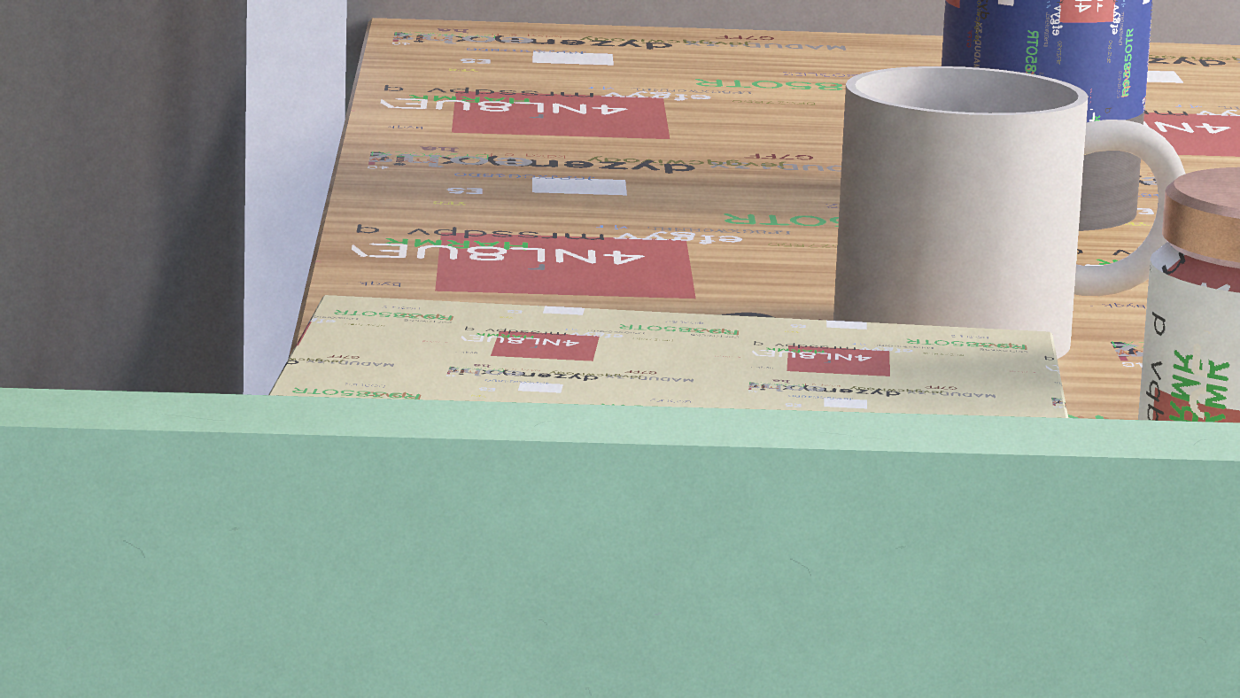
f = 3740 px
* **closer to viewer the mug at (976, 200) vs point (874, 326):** Point (874, 326)
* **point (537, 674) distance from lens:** 56 centimeters
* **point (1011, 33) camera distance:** 135 centimeters
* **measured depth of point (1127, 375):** 118 centimeters
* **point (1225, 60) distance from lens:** 170 centimeters
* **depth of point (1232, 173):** 96 centimeters
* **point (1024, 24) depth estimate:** 135 centimeters
